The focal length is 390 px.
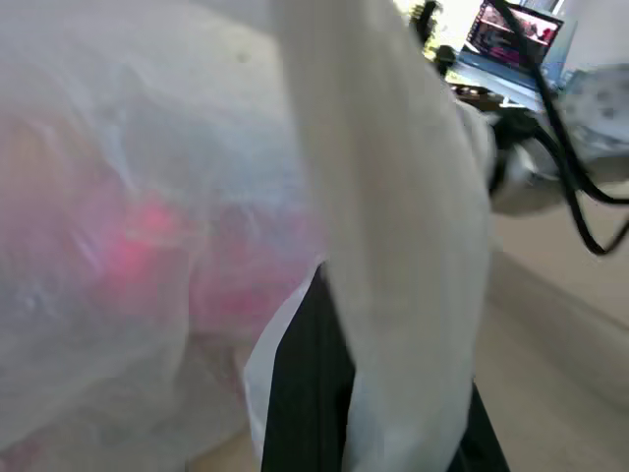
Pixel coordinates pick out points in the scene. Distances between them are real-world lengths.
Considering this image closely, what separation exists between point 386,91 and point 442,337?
4.6 cm

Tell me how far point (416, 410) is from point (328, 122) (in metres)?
0.05

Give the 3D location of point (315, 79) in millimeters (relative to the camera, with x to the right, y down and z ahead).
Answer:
(0, -33, 80)

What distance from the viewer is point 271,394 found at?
6.4 cm

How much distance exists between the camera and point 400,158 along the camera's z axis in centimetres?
7.3

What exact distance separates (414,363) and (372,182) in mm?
33

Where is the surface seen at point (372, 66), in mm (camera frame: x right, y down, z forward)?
(11, -32, 71)

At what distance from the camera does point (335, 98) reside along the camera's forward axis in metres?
0.07

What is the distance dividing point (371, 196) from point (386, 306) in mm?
20

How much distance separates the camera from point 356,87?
0.231 feet

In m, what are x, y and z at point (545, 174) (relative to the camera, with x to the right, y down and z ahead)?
(0.146, -0.040, 0.241)

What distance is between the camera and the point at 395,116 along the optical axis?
0.238ft

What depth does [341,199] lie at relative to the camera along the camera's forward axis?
74 millimetres

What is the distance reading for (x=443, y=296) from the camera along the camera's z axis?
7.0 centimetres

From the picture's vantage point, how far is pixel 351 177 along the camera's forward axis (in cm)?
7.3

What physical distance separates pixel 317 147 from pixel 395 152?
0.050ft

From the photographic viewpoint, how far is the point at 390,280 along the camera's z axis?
0.230 ft

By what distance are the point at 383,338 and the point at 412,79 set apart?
49 millimetres
